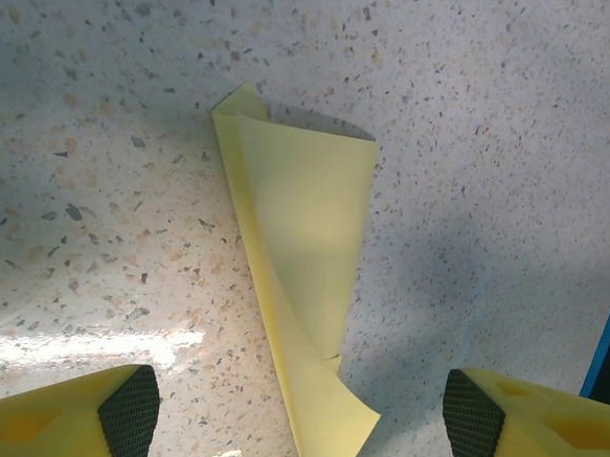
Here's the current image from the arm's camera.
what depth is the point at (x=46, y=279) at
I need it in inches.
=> 4.4 in
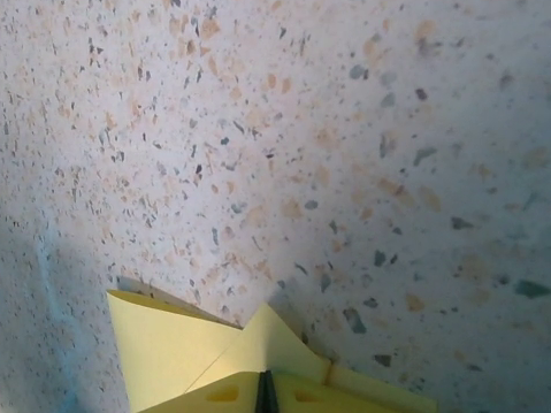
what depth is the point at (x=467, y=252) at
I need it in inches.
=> 2.4 in
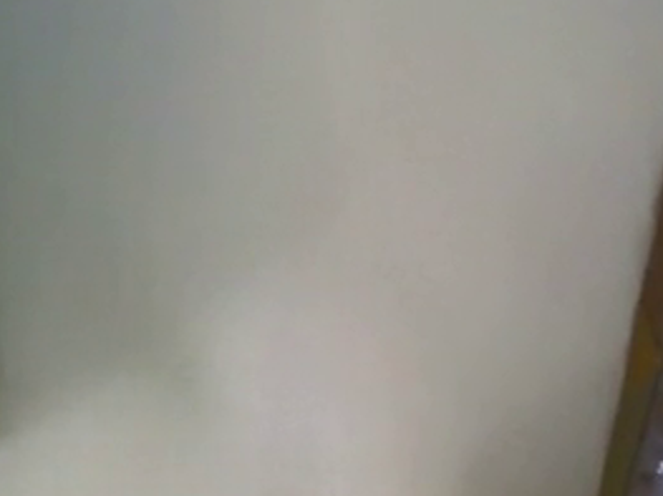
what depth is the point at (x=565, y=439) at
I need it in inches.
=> 2.7 in
